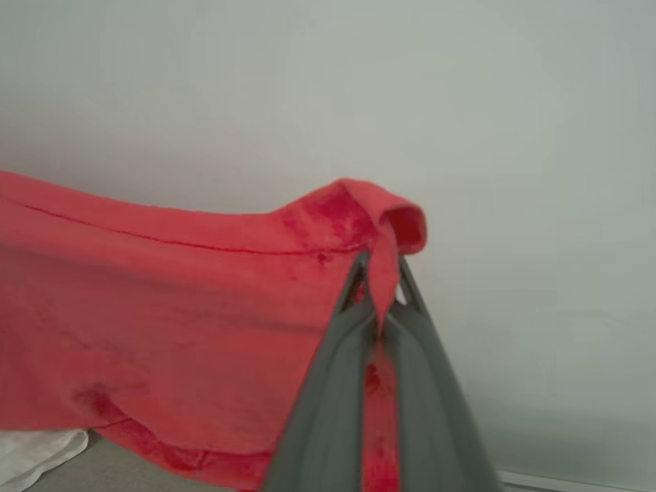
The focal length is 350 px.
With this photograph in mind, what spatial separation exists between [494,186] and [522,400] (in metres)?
0.258

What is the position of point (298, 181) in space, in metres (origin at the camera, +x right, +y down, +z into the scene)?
(-0.021, -0.048, 0.256)

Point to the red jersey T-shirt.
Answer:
(137, 308)

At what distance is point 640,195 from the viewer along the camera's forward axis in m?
0.199

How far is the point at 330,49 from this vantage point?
0.660 feet

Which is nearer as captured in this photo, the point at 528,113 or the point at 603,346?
the point at 528,113

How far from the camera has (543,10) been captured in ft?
0.532

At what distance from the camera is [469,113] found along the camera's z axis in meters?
0.201

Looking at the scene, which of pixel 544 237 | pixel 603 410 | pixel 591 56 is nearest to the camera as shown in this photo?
pixel 591 56

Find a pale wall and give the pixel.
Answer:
(594, 131)

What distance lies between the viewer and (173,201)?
0.295 meters

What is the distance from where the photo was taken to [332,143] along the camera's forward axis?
233mm

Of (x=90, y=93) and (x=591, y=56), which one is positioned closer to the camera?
(x=591, y=56)

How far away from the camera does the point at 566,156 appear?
0.199m

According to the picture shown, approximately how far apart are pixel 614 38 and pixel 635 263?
0.528ft

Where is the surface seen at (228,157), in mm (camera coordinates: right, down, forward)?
(-71, -64, 259)

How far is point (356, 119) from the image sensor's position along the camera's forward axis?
220 mm

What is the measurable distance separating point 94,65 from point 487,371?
0.407 meters

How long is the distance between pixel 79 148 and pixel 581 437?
57.2 centimetres
